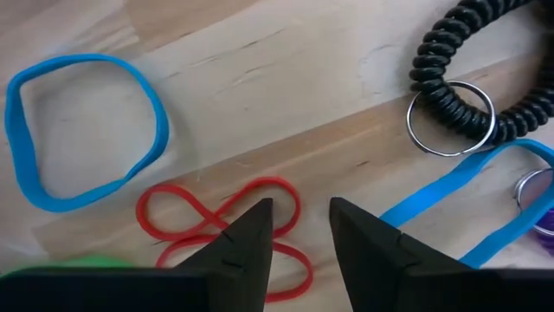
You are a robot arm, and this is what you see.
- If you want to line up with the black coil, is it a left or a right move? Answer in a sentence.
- Pretty sure it's right.
